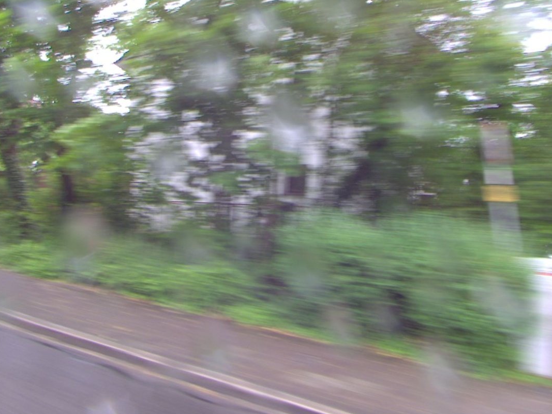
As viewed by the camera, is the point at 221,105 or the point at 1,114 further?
the point at 1,114

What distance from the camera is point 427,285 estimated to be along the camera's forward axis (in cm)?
642

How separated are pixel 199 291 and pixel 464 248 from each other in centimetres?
394

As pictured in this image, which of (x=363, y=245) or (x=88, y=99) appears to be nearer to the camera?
(x=363, y=245)

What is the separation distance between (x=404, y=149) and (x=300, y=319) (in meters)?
3.01

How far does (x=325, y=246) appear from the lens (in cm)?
700

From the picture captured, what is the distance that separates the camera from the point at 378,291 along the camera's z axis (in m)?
6.66

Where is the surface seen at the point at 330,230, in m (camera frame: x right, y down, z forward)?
(0.75, 0.32, 7.18)

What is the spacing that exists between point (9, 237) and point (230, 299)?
6.37 meters

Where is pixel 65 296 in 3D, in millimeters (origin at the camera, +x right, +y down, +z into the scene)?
(-3491, 1426, 8269)

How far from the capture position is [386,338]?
279 inches

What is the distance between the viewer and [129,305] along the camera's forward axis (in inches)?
314

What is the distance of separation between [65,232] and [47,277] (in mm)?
3937

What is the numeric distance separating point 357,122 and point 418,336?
3.14 m

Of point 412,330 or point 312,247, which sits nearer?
point 312,247

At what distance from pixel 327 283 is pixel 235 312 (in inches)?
65.6

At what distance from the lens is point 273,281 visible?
8927mm

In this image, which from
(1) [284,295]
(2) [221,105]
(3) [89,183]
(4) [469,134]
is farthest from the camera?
(3) [89,183]

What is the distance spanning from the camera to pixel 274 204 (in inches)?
389

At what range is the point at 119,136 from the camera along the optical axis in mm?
8009

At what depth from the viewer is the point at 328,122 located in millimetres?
7798

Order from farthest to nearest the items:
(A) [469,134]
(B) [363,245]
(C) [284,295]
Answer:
(C) [284,295]
(A) [469,134]
(B) [363,245]

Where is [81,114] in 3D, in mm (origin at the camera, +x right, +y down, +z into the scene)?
(-3668, -1680, 9551)
